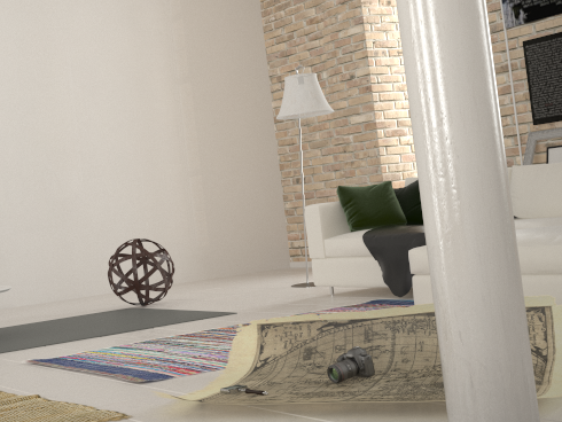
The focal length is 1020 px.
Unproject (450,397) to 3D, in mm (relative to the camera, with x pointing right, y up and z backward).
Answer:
(459, -518, -3020)

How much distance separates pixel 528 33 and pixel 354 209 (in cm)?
227

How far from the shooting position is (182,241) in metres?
10.5

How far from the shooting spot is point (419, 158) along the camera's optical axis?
3.02m

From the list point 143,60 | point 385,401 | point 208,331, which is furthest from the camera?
point 143,60

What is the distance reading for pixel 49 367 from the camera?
16.9ft

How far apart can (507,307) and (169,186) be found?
7.74 metres

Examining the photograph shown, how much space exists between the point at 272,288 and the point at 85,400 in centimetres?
474

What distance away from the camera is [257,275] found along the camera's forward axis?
34.5ft

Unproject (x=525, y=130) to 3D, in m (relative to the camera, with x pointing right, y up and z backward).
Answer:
(1.93, 0.66, -8.76)

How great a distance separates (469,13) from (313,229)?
4.75 meters

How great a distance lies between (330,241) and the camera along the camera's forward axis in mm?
7497

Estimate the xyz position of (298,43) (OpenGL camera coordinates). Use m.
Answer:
(0.18, 1.76, -10.87)

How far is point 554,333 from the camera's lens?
418 centimetres

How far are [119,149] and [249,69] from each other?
1871mm

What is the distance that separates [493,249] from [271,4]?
8.58 meters

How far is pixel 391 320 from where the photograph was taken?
14.5 feet

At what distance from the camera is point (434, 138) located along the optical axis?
9.71ft

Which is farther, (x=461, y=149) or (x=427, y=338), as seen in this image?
(x=427, y=338)

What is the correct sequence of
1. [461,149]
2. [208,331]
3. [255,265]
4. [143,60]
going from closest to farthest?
[461,149]
[208,331]
[143,60]
[255,265]

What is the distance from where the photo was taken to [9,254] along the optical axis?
30.7 ft

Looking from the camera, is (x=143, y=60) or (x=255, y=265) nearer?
(x=143, y=60)

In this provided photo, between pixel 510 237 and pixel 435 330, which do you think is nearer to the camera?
pixel 510 237
